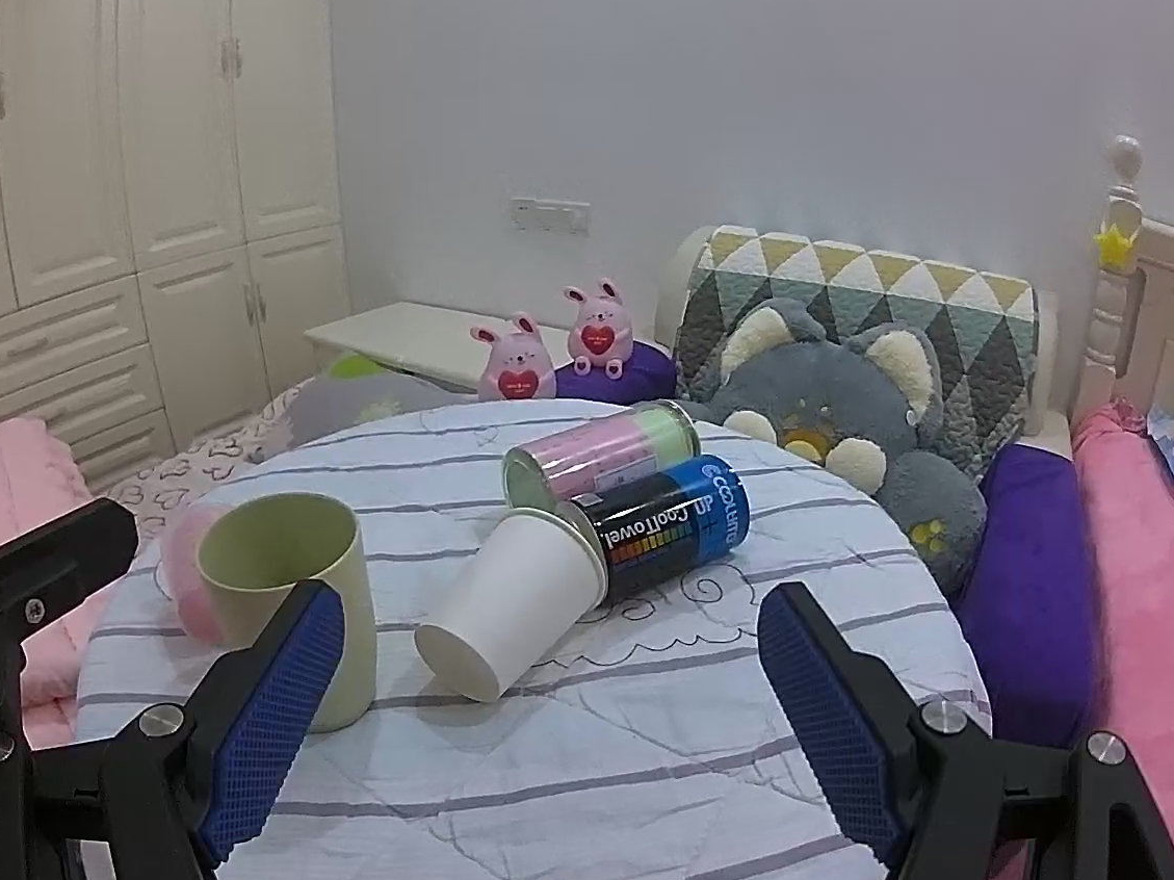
The black-and-blue can near (677,520) needs to end up where the white paper cup near (533,576) is; how far left/right, up/down and forward/back should it go by the camera's axes?
[A] 80 mm to the left, 20 mm down, 48 mm back
[B] 80 mm to the right, 20 mm down, 48 mm back
[C] 80 mm to the right, 20 mm up, 48 mm back
[D] 80 mm to the left, 20 mm up, 48 mm back
Answer: A
Getting the white paper cup near (533,576) to the pale green cup near (274,544) means moving it which way on screen, right or left?
[A] left
[B] right
Answer: A
Is the measured width of the white paper cup near (533,576) below 30 mm?
[A] Yes
[B] No
Answer: B
